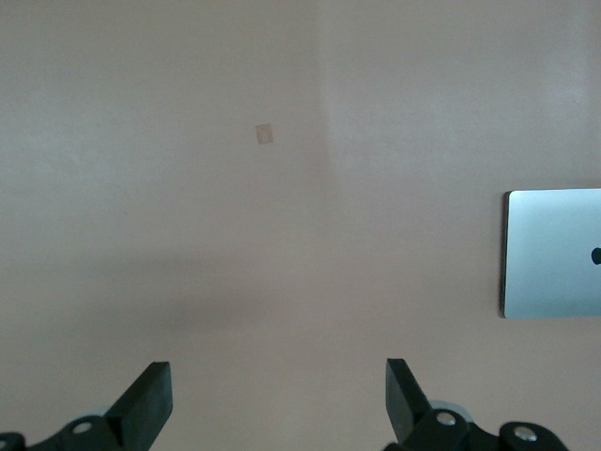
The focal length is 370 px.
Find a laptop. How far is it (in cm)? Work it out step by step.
Position in the image: (551, 263)
Edge pixels: (551, 190), (551, 317)
Apparent size = 317 - 190 = 127 px
True size ~ 20.8 cm
Depth = focal length * true size / apparent size = 370 * 20.8 / 127 = 60.6 cm
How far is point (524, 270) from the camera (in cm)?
58.1
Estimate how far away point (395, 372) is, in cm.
13.7
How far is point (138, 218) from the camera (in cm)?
55.5
